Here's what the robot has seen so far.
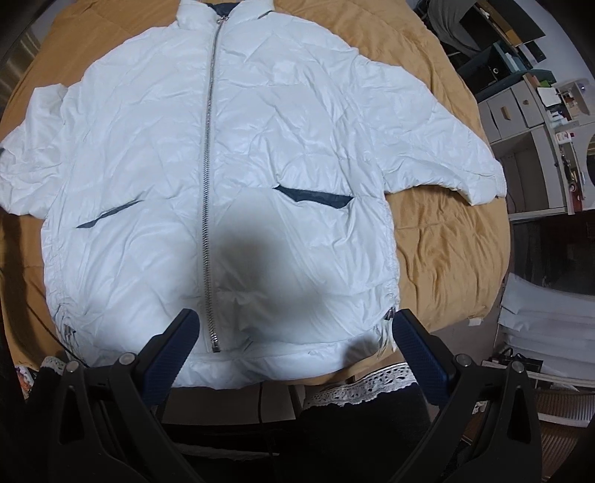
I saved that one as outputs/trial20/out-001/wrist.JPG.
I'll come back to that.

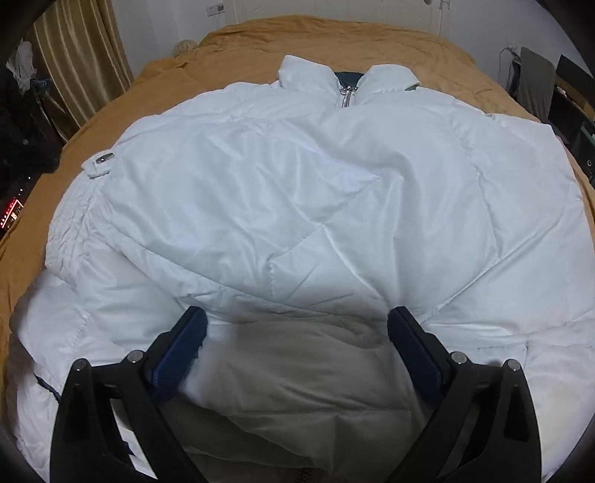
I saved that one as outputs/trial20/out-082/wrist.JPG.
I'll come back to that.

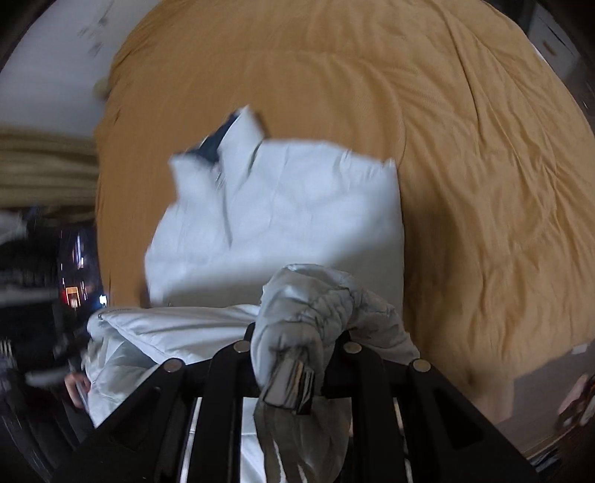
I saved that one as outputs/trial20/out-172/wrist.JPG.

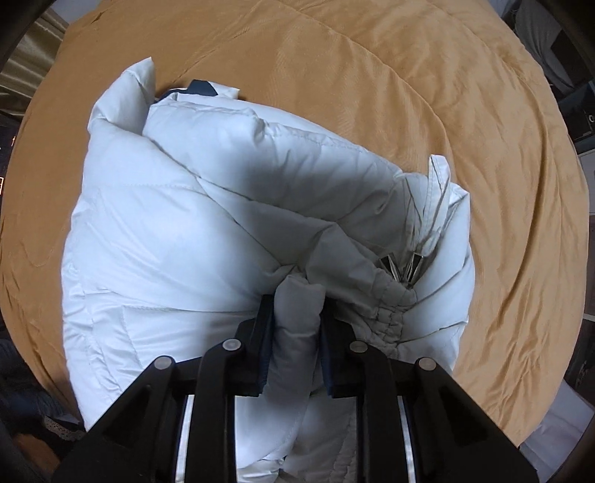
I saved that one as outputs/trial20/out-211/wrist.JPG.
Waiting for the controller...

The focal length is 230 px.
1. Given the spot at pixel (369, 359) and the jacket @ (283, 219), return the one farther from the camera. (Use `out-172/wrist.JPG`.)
I'd go with the jacket @ (283, 219).
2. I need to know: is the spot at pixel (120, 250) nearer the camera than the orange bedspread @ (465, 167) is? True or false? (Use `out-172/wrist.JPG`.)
false
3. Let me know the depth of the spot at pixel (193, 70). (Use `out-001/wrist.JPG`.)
Roughly 29.7 centimetres from the viewpoint.
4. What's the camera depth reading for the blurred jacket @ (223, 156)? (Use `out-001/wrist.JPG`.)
30.4 centimetres or so.
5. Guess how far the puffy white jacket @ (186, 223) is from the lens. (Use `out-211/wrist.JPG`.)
Roughly 11.6 centimetres from the viewpoint.
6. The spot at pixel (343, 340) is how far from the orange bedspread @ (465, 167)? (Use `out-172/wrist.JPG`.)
I get 26.4 centimetres.
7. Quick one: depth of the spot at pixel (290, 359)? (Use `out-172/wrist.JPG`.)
The camera is 7.1 centimetres from the spot at pixel (290, 359).
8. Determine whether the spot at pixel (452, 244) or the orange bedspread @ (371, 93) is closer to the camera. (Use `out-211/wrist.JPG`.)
It looks like the spot at pixel (452, 244) is nearer.
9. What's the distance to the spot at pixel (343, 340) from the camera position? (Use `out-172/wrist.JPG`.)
Looks like 8.9 centimetres.
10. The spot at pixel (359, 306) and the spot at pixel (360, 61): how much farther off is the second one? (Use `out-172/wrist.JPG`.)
Depth difference is 17.3 centimetres.
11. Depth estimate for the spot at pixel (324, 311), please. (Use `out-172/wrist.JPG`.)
Around 8.4 centimetres.
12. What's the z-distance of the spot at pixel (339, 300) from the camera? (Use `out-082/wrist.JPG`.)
Close to 11.7 centimetres.
